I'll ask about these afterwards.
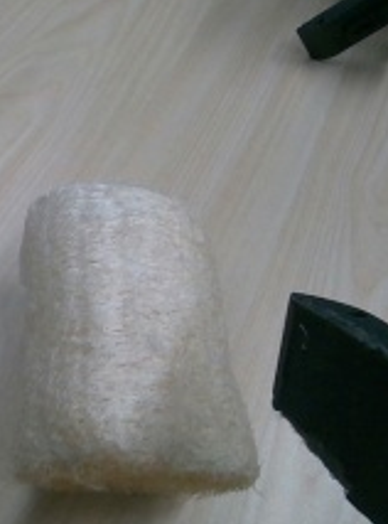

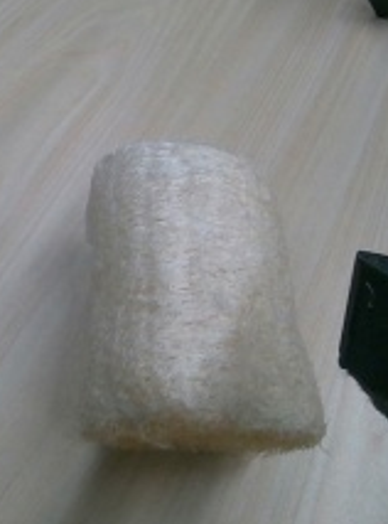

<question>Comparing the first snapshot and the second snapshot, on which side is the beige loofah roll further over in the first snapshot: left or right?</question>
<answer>left</answer>
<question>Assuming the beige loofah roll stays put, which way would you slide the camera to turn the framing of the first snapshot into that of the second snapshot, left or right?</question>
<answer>left</answer>
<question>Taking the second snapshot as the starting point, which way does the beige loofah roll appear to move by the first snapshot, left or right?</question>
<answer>left</answer>
